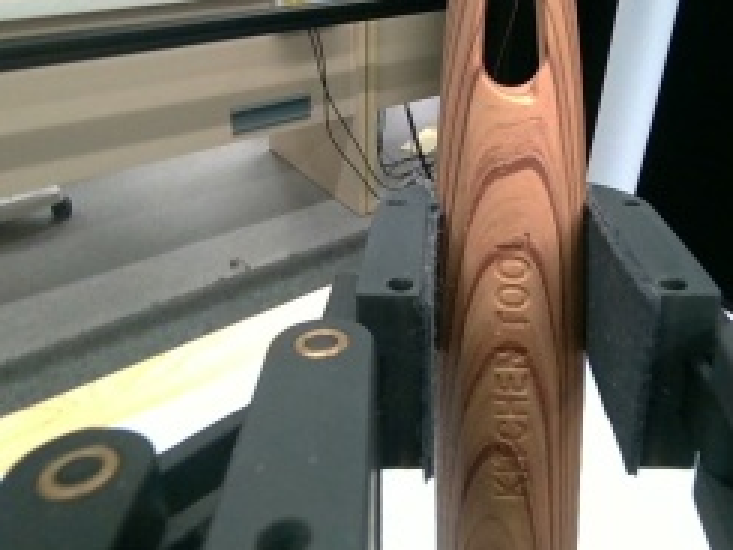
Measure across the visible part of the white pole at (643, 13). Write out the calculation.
Physical size ~ 2.1 cm
Edge pixels: (619, 8), (674, 20)
Apparent size = sqrt((674 - 619)**2 + (20 - 8)**2) = 56 px
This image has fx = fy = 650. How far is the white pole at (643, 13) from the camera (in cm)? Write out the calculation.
Depth = focal length * physical size / apparent size = 650 * 2.1 / 56 = 24.4 cm
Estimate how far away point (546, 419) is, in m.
0.095
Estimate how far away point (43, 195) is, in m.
1.643
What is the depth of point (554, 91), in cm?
9.5
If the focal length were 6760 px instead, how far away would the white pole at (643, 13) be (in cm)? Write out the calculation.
Depth = focal length * physical size / apparent size = 6760 * 2.1 / 56 = 253.5 cm
